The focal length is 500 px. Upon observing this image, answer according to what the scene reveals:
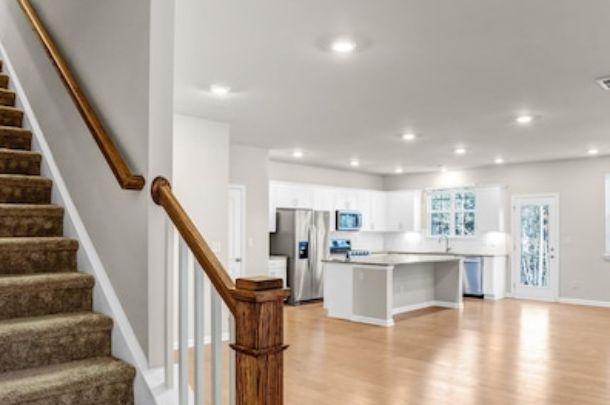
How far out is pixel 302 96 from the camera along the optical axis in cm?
494

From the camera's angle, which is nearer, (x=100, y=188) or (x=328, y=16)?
(x=100, y=188)

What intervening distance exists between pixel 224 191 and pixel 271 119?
3.39ft

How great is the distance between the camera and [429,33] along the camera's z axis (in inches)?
133

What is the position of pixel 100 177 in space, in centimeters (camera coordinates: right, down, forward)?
(-104, -12, 262)

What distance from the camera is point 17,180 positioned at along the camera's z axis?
2972 mm

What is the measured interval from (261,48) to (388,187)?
8155 mm

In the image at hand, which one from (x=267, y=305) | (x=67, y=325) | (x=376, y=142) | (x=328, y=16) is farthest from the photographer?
(x=376, y=142)

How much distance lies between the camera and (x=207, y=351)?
5169 mm

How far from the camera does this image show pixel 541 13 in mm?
3041

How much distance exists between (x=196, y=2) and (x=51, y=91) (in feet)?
3.54

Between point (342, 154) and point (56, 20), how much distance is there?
5.61m

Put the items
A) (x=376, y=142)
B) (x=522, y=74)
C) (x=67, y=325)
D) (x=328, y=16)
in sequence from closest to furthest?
(x=67, y=325) → (x=328, y=16) → (x=522, y=74) → (x=376, y=142)

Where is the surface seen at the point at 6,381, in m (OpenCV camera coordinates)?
(-1.15, 0.69, 1.93)

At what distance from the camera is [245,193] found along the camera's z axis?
7.32m

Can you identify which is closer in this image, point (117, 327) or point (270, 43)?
point (117, 327)

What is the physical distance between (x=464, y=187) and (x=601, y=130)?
400cm

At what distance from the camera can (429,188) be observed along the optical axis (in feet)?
35.2

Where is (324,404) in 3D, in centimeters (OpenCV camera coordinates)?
(15, 153, 367)

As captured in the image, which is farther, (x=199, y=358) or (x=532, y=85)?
(x=532, y=85)

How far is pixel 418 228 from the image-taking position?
10776 mm

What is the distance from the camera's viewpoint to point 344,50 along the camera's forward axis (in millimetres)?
3726

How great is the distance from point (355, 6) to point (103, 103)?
1519mm
